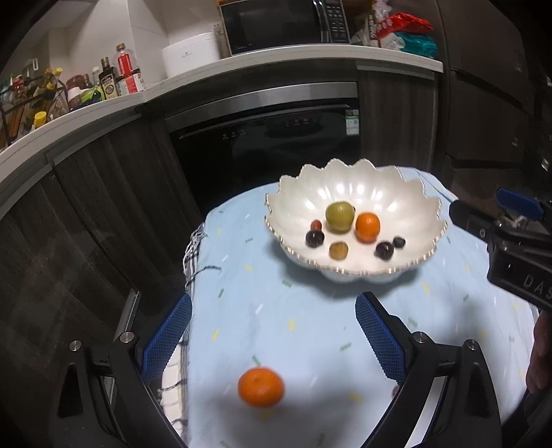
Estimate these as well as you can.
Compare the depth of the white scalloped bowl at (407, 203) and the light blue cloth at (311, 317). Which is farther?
the white scalloped bowl
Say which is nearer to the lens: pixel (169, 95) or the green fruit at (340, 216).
the green fruit at (340, 216)
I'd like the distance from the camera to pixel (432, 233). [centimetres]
23.8 cm
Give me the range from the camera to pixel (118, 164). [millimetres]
371 mm
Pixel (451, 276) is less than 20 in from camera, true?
yes
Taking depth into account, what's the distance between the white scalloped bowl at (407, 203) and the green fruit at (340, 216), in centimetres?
13.9 cm
